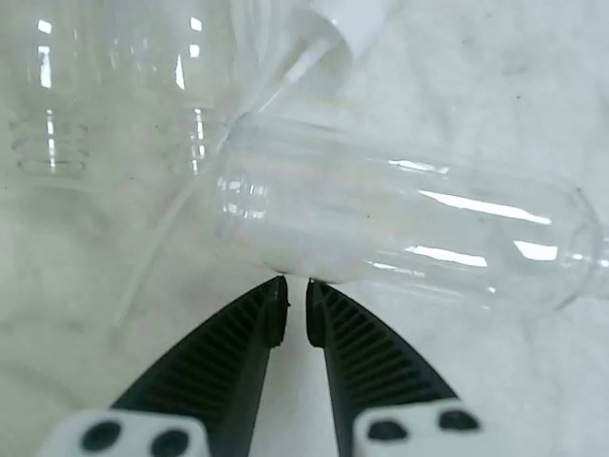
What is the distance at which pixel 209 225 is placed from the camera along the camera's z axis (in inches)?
5.55

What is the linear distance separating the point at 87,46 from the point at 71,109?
0.073 ft

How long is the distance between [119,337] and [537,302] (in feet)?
0.438

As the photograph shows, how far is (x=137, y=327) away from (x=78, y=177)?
2.11 inches

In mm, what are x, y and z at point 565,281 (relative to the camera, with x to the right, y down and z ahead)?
(80, 17, 136)

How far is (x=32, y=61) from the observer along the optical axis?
145 millimetres

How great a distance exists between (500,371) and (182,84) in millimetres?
139

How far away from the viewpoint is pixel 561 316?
0.449 ft

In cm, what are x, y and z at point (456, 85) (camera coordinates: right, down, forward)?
(4.8, -4.8, 14.3)

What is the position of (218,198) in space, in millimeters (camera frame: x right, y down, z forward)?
(-31, -10, 141)

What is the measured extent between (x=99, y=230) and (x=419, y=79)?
0.117 m

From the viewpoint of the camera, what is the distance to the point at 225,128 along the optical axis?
0.144m

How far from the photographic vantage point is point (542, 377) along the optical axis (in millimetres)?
135

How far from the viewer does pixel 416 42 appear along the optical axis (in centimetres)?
14.5

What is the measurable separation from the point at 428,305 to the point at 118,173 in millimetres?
110

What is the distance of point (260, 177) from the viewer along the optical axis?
141mm

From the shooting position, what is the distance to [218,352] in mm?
101

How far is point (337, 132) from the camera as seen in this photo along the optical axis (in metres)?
0.143
